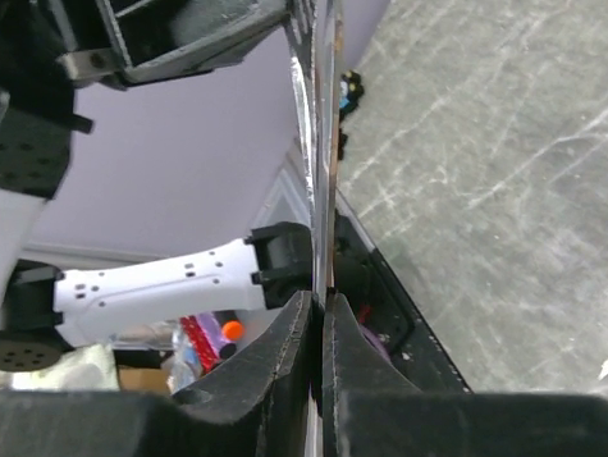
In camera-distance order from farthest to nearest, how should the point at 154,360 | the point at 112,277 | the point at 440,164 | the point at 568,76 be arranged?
the point at 154,360 → the point at 440,164 → the point at 112,277 → the point at 568,76

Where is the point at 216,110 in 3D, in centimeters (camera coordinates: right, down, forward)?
(-12.3, -16.8, 73.0)

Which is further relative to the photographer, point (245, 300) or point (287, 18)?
point (245, 300)

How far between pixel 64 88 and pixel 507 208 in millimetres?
367

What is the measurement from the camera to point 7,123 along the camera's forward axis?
0.956 feet

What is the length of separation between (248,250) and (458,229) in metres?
0.21

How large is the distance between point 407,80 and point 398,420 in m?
0.62

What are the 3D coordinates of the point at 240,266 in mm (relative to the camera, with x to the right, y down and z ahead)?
(-64, 39, 510)

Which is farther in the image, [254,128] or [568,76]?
[254,128]

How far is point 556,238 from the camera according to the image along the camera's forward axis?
16.08 inches

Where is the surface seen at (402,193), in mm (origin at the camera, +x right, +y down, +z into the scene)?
(115, -40, 580)

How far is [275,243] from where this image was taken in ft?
1.72

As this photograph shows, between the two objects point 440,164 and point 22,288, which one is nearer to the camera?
point 22,288

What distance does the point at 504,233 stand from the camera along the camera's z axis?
45.2 centimetres

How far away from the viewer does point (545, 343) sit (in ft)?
1.31

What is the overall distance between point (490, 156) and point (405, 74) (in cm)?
18.5

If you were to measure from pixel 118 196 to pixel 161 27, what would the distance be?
1.982ft

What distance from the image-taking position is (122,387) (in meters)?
2.19

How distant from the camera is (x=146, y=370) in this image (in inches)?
90.03

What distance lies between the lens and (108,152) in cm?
71.8

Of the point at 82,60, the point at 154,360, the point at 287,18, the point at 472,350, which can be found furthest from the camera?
the point at 154,360

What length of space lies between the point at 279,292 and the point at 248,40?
13.70 inches

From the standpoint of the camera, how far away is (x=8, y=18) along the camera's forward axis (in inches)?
10.43
